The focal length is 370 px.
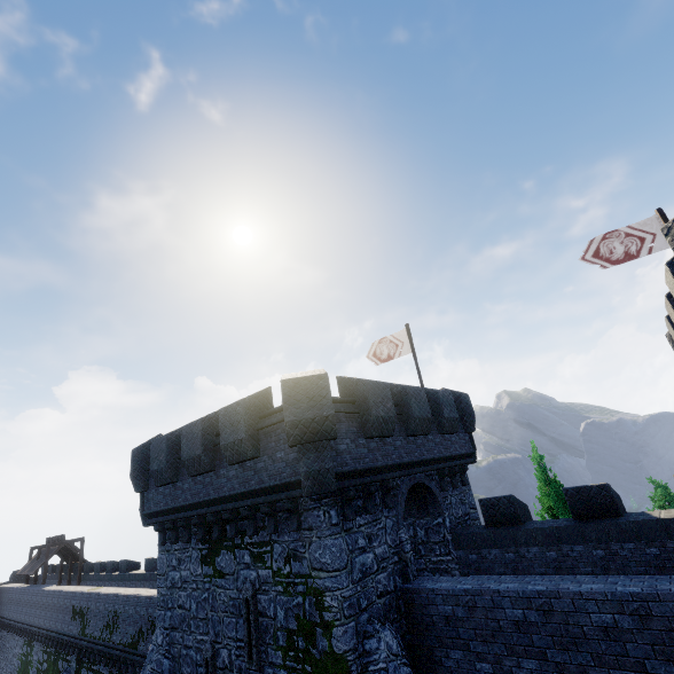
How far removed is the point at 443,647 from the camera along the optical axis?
9.98m

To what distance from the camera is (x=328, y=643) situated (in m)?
9.13

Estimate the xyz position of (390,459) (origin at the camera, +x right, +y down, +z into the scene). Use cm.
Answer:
(178, 410, 1222)

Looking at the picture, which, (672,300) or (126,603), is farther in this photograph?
(126,603)

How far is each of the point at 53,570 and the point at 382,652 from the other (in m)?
53.1

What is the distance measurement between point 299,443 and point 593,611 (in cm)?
755

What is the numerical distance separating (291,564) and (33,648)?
1505 inches

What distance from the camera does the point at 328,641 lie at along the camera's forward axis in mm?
9134

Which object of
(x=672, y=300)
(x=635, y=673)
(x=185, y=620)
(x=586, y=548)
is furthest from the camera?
(x=185, y=620)

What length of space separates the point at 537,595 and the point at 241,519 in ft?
28.1

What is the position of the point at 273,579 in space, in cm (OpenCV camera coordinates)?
(-181, 700, 1072)

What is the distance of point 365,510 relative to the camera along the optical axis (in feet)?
36.6

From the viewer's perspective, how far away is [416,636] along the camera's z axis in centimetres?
1049

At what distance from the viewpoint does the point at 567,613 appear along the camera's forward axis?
8.32 meters

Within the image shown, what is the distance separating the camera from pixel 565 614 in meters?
8.35

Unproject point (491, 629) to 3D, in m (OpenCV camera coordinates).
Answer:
(3.86, 7.37, 9.28)

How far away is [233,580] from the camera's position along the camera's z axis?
467 inches

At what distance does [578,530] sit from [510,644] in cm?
428

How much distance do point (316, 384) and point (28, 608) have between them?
4191 cm

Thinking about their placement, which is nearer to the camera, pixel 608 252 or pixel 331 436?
pixel 331 436

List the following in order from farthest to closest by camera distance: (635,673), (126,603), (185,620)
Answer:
(126,603)
(185,620)
(635,673)

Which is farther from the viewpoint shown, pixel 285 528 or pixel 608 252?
pixel 608 252

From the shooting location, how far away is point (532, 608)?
28.8ft
